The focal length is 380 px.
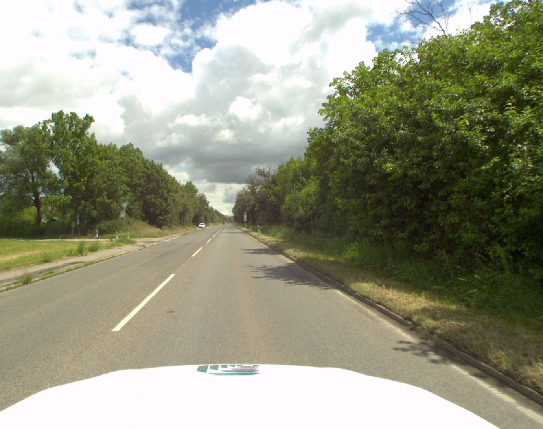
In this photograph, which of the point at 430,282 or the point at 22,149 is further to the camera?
the point at 22,149

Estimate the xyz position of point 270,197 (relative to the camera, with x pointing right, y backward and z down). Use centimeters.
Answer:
(-52, -5281, -229)

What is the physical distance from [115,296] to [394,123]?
8.01 metres

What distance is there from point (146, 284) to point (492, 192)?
798 centimetres

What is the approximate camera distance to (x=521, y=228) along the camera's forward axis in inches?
318

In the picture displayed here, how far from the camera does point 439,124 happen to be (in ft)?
29.8

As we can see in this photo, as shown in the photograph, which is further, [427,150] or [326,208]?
[326,208]

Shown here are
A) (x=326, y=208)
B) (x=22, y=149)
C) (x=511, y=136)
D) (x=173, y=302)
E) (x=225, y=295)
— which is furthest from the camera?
(x=22, y=149)

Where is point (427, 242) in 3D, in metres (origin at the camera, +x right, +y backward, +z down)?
(4.02, -10.71, 0.75)

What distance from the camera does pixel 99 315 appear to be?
20.0 ft

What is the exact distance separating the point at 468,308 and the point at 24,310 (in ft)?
26.2

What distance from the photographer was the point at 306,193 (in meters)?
33.7

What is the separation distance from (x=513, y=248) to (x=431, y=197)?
7.07 ft

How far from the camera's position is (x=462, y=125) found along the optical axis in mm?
8721

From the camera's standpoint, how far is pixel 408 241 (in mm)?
11612

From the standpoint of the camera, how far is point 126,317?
5986mm

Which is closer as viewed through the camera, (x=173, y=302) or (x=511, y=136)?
(x=173, y=302)

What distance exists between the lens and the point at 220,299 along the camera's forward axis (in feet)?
24.6

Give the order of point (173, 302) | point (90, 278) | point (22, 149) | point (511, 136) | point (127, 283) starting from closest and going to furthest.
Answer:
point (173, 302) < point (511, 136) < point (127, 283) < point (90, 278) < point (22, 149)

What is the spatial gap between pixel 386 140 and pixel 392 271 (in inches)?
142

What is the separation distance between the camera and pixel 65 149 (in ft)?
155

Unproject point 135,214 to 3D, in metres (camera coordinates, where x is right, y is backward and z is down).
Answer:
(-18.51, -49.38, 0.06)

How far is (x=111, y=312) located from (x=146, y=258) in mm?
11285
